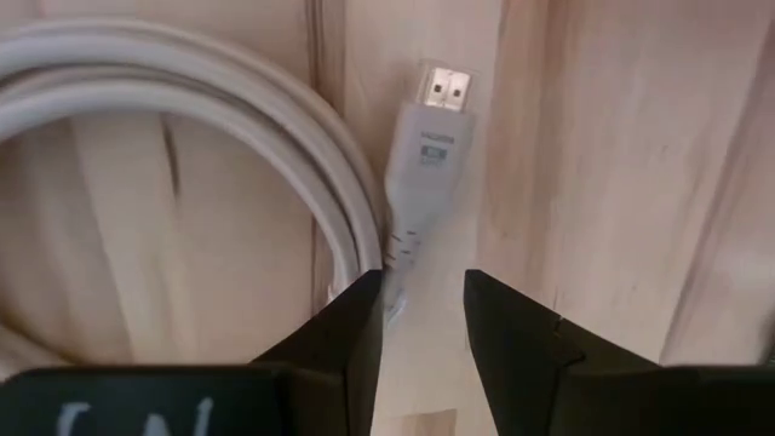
Prompt: Along the hand's own axes, what displacement gets it to the USB plug located at column 429, row 131 in centimetres?
Response: Expressed in the hand's own frame, the displacement to the USB plug located at column 429, row 131 is 0.0 cm to the right, 4.2 cm up and 0.9 cm forward.

